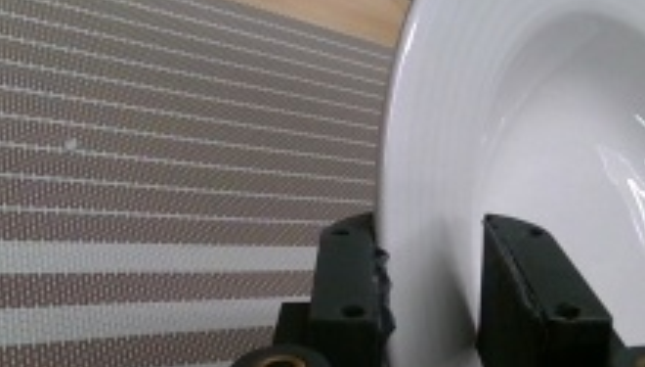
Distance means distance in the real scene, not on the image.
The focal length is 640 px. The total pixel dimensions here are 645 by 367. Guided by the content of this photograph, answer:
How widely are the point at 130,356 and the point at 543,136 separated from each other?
0.455 ft

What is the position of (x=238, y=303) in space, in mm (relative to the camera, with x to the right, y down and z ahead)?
(-30, 44, 230)

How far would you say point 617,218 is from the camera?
18.8 centimetres

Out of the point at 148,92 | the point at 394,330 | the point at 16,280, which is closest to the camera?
the point at 394,330

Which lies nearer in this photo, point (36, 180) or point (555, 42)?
point (555, 42)

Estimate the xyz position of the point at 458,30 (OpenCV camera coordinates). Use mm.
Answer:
(27, -30, 125)

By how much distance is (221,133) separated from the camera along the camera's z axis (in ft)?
0.918

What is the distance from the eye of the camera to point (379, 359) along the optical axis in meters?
0.076

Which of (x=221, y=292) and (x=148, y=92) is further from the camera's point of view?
(x=148, y=92)

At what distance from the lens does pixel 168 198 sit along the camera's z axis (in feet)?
0.798

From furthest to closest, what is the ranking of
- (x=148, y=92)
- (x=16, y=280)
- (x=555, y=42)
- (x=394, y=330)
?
(x=148, y=92), (x=16, y=280), (x=555, y=42), (x=394, y=330)

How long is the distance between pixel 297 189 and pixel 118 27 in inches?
4.04

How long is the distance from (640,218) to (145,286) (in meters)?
0.162

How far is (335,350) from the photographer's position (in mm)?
75

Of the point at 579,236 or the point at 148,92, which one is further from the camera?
the point at 148,92

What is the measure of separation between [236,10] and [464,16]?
9.27 inches

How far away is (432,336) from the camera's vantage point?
0.306ft

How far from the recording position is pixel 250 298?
0.235m

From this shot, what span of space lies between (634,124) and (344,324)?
0.156 metres

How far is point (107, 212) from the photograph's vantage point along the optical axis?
8.86 inches

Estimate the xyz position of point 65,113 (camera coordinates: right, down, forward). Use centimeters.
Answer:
(-9.3, -2.5, 24.3)

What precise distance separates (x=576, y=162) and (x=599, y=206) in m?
0.017

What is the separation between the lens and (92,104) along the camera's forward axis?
0.252 metres
